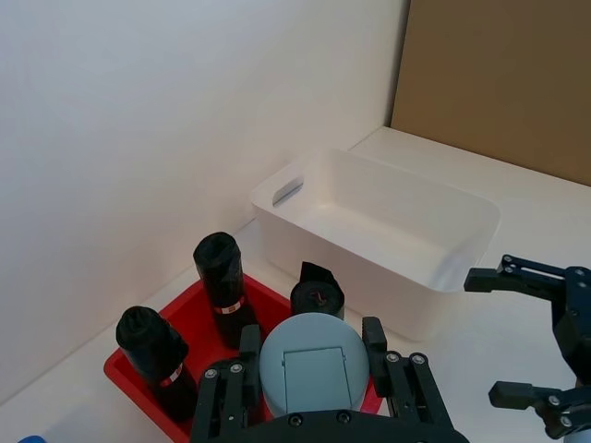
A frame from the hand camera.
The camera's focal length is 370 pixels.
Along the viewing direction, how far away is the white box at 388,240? 59.7 cm
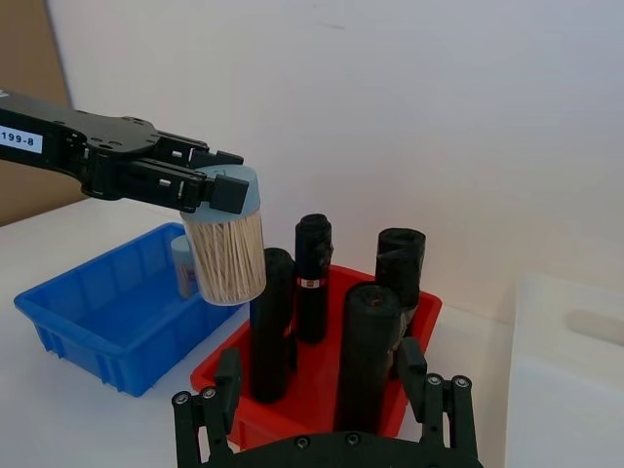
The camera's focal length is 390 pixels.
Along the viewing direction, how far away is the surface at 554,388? 41.8 cm
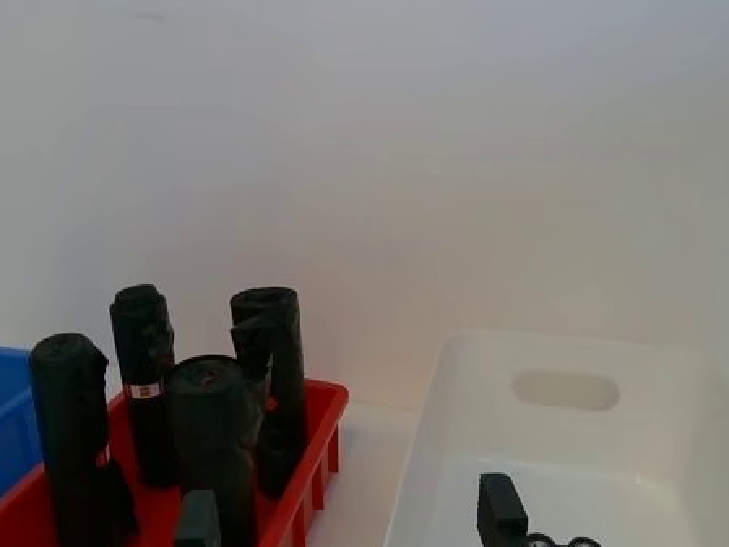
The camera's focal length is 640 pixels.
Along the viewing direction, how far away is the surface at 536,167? 51.1 cm
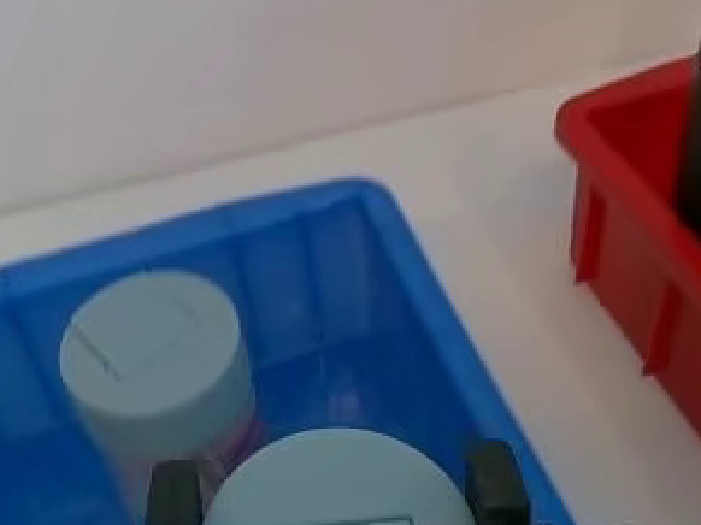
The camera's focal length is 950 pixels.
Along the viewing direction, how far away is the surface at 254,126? 42.6 cm
